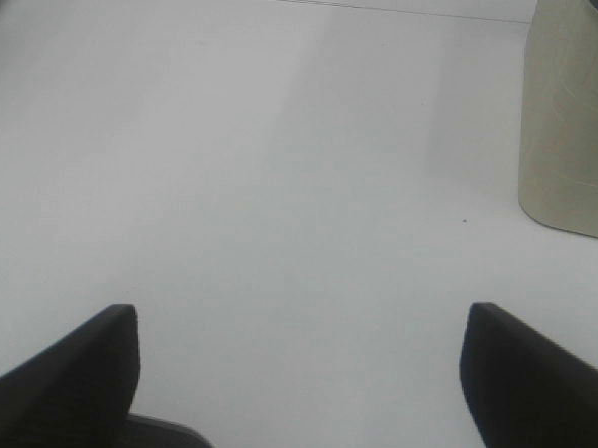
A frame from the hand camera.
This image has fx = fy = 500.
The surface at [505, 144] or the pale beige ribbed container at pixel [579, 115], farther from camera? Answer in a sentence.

The surface at [505, 144], it's more distant.

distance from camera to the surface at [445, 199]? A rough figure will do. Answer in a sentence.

That's 46 cm.

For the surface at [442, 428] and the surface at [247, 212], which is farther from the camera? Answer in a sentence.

The surface at [247, 212] is farther.

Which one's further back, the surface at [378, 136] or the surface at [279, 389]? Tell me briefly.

The surface at [378, 136], by depth.

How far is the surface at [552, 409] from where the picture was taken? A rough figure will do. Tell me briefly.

About 9 cm.

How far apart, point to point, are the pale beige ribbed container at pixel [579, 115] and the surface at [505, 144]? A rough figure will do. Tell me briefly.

Estimated: 15 cm.

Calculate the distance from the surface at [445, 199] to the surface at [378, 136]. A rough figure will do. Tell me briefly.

Roughly 10 cm.

